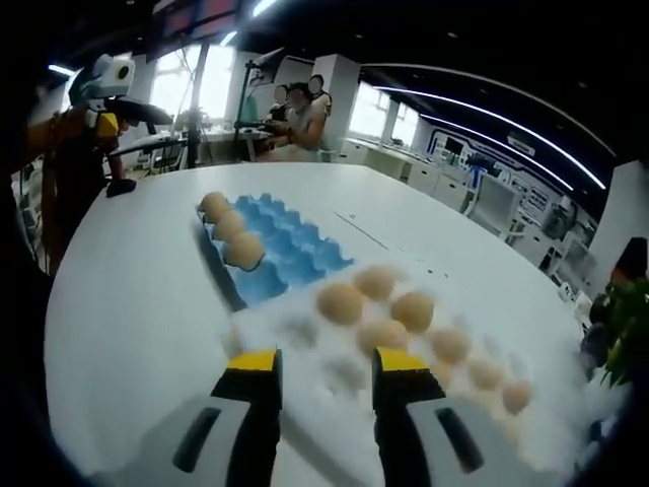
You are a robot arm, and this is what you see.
The extra depth of the spot at pixel (168, 167) over the spot at pixel (274, 337) is 1454 millimetres.
The extra depth of the spot at pixel (250, 148) over the white tray located at (335, 374) is 1793 millimetres.
The extra depth of the spot at pixel (431, 175) over the spot at pixel (298, 388) is 2140 millimetres.
The extra depth of the spot at pixel (366, 106) over the spot at pixel (213, 282) is 4734 millimetres.
The straight-line distance between the spot at pixel (298, 388) and the white tray located at (335, 374) is 29 millimetres.
